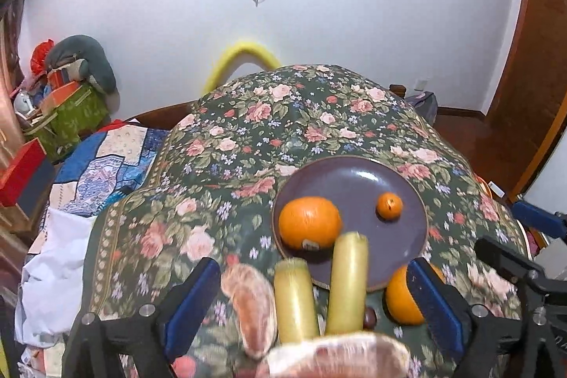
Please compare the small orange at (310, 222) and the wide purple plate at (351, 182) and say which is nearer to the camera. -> the small orange
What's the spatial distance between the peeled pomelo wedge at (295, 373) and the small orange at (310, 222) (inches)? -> about 5.4 in
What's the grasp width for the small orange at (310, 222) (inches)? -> about 2.5 in
